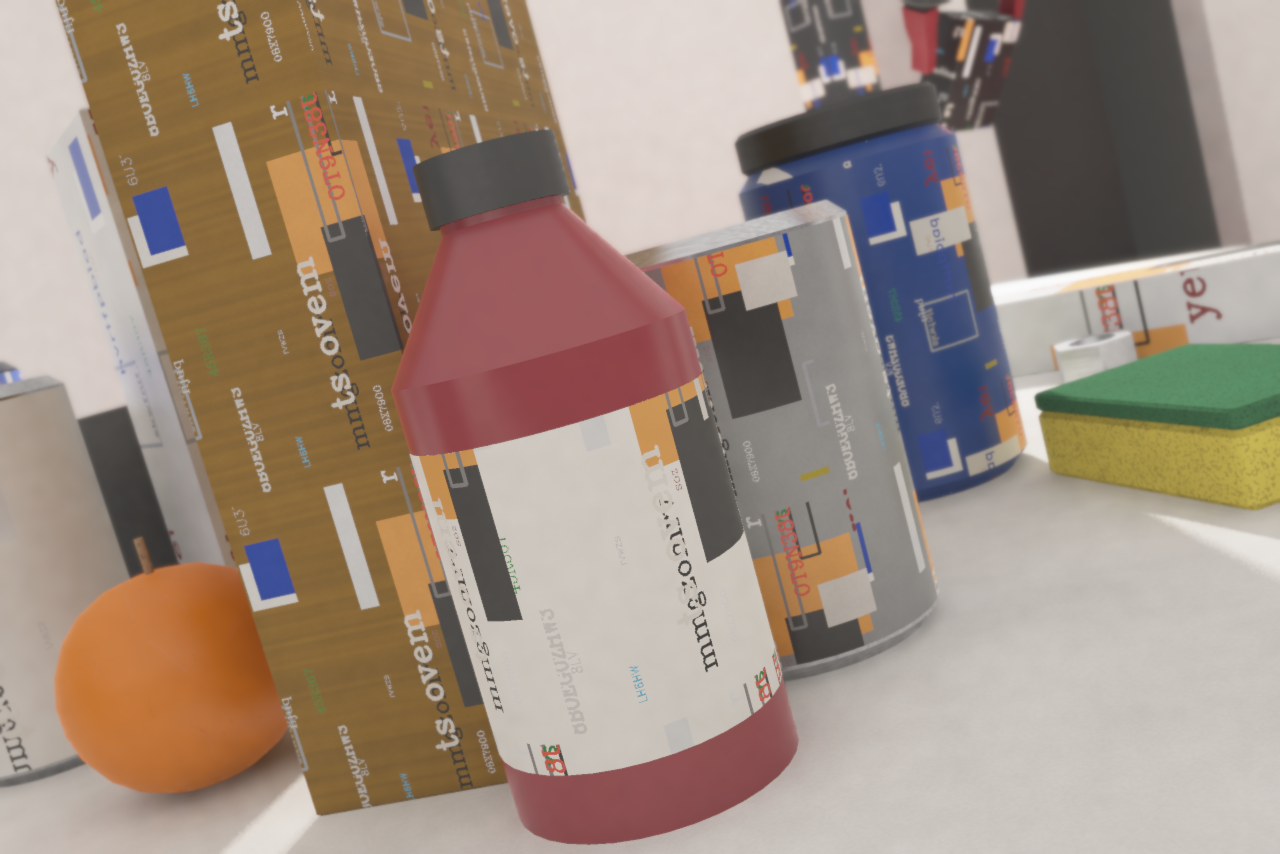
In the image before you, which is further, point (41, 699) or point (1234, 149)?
point (1234, 149)

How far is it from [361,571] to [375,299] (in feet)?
0.205

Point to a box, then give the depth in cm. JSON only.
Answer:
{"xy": [971, 66], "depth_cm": 92.2}

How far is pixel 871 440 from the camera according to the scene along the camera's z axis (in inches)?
12.17

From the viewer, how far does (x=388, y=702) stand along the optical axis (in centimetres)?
29.7

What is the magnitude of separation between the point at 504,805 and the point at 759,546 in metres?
0.083

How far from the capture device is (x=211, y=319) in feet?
0.942

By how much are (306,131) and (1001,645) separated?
195 mm

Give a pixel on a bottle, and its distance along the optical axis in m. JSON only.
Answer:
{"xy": [583, 512], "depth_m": 0.240}

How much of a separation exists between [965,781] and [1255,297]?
406 millimetres

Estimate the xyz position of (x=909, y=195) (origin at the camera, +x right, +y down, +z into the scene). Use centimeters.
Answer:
(9.0, -7.8, 42.7)

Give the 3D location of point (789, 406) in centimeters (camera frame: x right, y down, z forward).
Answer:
(3.5, -0.5, 29.8)

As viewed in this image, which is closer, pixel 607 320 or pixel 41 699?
pixel 607 320

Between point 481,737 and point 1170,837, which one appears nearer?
point 1170,837

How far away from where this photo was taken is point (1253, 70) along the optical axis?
2998 millimetres

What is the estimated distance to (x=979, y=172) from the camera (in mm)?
3319

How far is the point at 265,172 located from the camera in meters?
0.278

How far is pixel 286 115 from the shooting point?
0.902 feet

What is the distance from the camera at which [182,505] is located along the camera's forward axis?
435 mm
